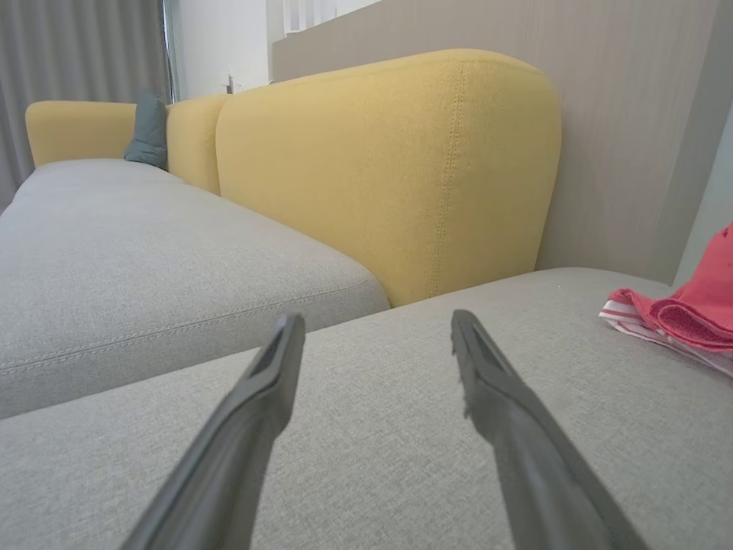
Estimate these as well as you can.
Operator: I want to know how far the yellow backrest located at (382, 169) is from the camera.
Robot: From the viewpoint of this photo, the yellow backrest located at (382, 169) is 62.5 cm away.
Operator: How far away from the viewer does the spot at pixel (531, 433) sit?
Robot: In camera coordinates, the spot at pixel (531, 433) has a depth of 6.7 cm.
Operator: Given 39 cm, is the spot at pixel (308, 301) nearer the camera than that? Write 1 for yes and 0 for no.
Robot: 0
